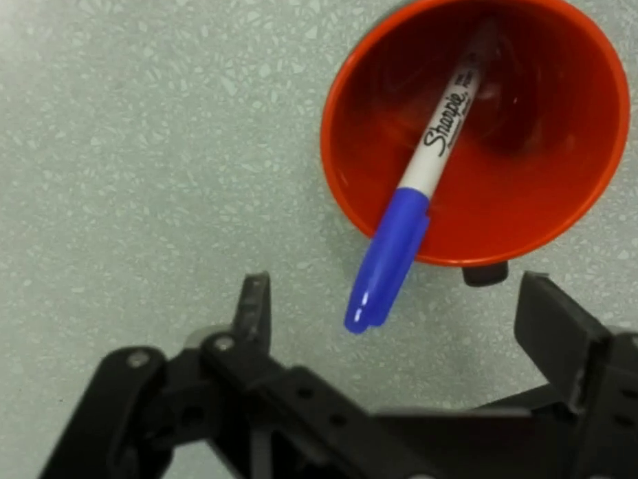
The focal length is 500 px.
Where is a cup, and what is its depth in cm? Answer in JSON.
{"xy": [542, 140], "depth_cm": 18.9}
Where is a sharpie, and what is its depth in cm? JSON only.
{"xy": [394, 243], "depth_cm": 16.2}
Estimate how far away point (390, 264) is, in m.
0.160
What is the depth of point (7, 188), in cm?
30.1
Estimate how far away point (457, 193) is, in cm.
20.4
